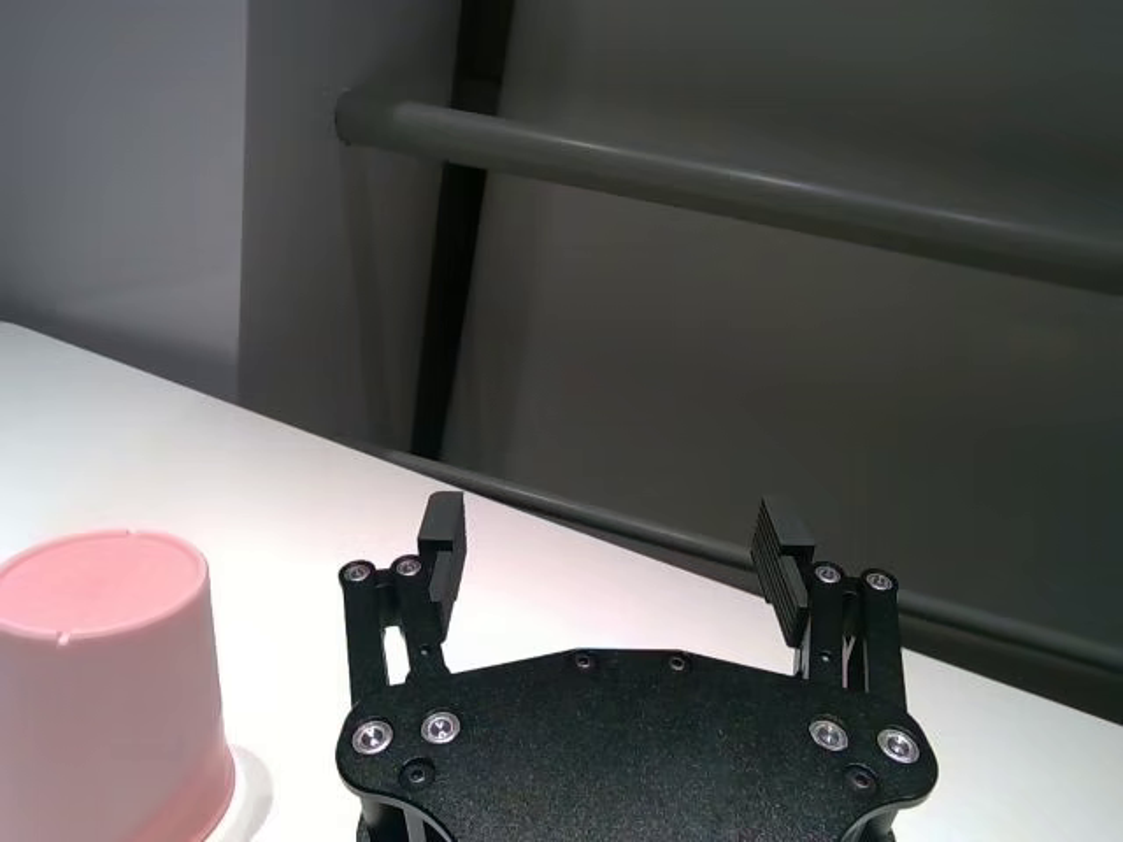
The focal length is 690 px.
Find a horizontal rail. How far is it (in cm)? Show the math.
Location: (1055, 255)
Endpoints: (726, 216), (735, 169)
Size in pixels = √((735 - 726)² + (216 - 169)²) = 48 px
Real size ≈ 3.9 cm
Depth = focal length × real size / size in pixels = 690 × 3.9 / 48 = 56.1 cm
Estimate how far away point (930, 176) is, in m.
0.741
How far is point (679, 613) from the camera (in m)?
0.384
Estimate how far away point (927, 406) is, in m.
0.808
